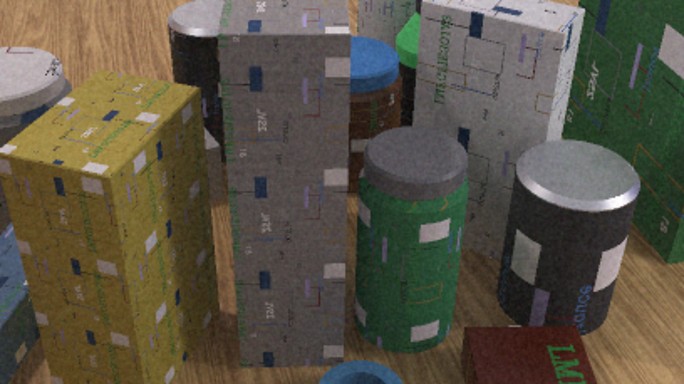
- 3D distance between the jar @ [409, 237] and the surface at [86, 223]: 0.173 meters
- estimated 3D distance, the surface at [208, 336] to the surface at [176, 326]: 0.045 meters
- sensor-to-jar @ [409, 237] distance: 0.476 meters
- distance from camera to the surface at [208, 336]: 0.547 meters
- the surface at [537, 265] to the surface at [624, 228] straight line: 0.056 meters
- closest to lens, the surface at [86, 223] or the surface at [624, 228]: the surface at [86, 223]
- the surface at [378, 109] rearward offset from the surface at [176, 326]: 0.127 meters
